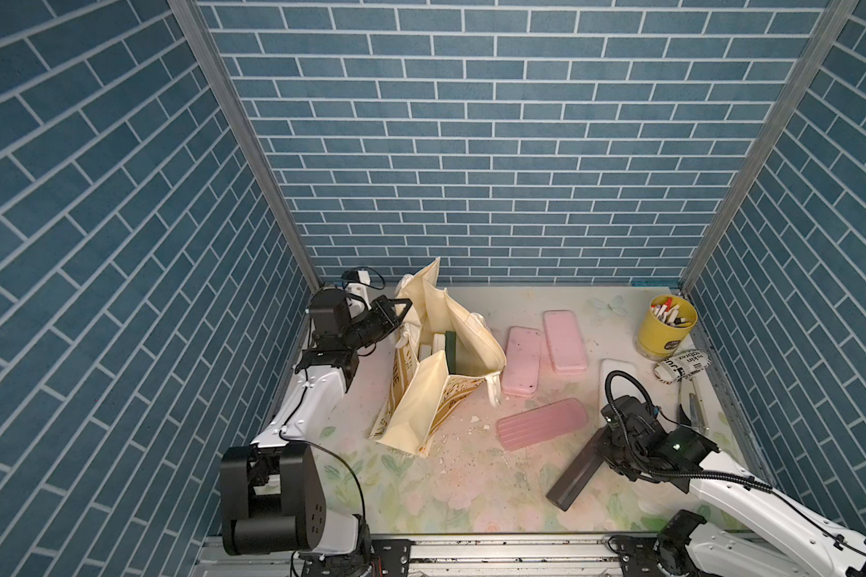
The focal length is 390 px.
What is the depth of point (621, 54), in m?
0.777
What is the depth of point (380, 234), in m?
1.124
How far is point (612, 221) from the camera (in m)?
1.091
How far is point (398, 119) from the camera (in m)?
0.879
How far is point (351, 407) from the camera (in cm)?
96.1
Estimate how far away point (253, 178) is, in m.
0.947
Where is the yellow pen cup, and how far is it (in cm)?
(668, 320), 101.5 cm
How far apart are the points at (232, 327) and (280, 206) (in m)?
0.355
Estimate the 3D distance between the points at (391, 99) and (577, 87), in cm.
40.3
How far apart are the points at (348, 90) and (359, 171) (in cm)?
18.8
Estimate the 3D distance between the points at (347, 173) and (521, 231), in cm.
48.5
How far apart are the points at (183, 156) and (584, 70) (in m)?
0.803
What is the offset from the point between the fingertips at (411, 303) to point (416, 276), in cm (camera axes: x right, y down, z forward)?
1.1, -5.8, 0.1
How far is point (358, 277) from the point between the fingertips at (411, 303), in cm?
12.2
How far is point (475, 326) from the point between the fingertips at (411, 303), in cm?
15.2
